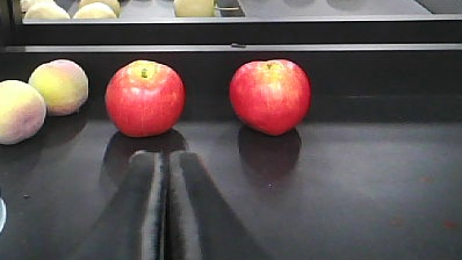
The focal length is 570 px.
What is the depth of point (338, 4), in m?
1.197
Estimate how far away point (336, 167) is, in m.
0.638
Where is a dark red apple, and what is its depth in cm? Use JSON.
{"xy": [268, 89], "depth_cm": 67.5}
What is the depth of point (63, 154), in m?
0.682
